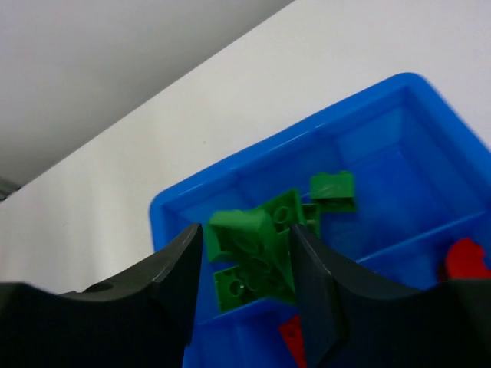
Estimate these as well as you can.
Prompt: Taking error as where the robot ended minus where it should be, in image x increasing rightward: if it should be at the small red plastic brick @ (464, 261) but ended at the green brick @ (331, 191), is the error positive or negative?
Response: negative

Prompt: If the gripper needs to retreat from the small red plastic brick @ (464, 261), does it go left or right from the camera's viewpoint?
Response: left

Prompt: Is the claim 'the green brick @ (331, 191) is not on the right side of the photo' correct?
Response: no

